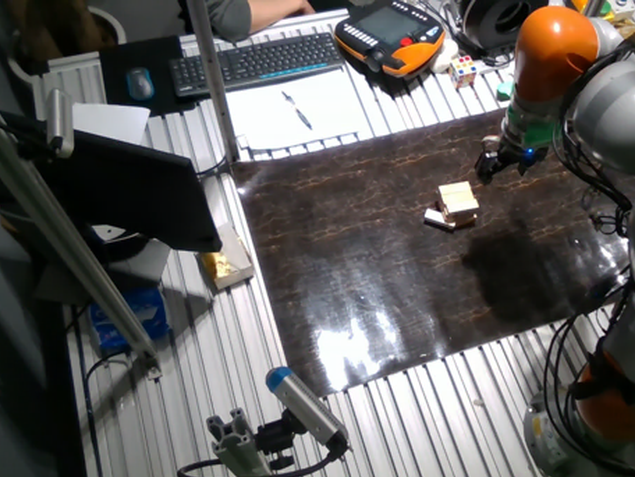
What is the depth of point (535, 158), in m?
1.305
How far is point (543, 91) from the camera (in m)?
1.014
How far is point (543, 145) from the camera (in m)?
1.261
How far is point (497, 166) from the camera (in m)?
1.265
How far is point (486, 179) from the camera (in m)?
1.306
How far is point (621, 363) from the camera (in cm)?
91.5
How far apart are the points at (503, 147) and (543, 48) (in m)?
0.288
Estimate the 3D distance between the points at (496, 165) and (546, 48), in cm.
34.6
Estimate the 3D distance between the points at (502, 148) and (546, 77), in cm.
25.7
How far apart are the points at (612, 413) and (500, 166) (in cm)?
53.4
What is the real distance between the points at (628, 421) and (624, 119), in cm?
44.1
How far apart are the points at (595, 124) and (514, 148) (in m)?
0.342
